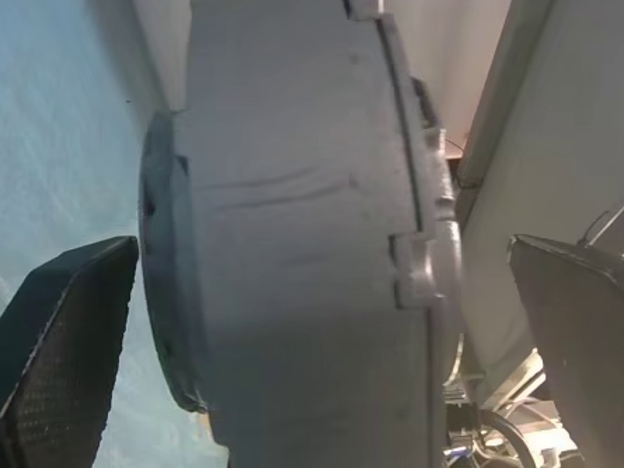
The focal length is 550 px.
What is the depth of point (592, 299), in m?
0.079
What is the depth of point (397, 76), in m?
0.081
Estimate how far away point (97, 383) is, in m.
0.085
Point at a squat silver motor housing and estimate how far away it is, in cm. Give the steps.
Position in the image: (302, 233)
Opposite edges: (143, 263), (458, 244)
Size in the image = √((458 - 143)² + (263 - 244)²) = 316 px
Actual size ≈ 4.5 cm
Distance from the camera = focal length × actual size / size in the image = 550 × 4.5 / 316 = 7.8 cm
